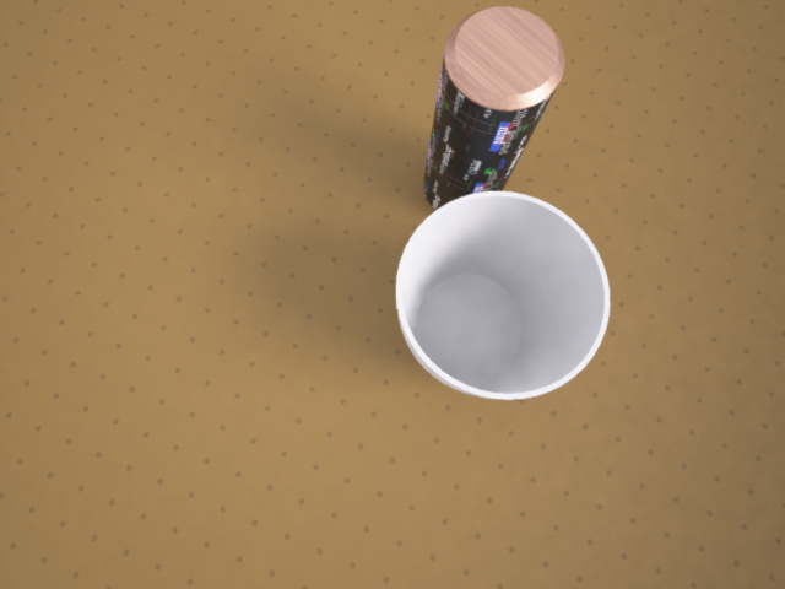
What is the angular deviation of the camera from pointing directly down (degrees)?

13

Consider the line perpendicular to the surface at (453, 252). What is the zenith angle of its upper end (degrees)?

80

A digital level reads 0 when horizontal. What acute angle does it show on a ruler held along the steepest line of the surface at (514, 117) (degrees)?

90

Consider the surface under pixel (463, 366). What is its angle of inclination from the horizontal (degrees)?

0

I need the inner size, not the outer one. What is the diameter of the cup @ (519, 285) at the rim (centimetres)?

9.3

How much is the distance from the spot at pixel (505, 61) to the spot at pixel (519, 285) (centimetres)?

13.8

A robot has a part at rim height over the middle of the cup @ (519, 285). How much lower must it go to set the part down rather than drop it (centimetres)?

9.3

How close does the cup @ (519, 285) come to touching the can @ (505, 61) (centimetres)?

2.2

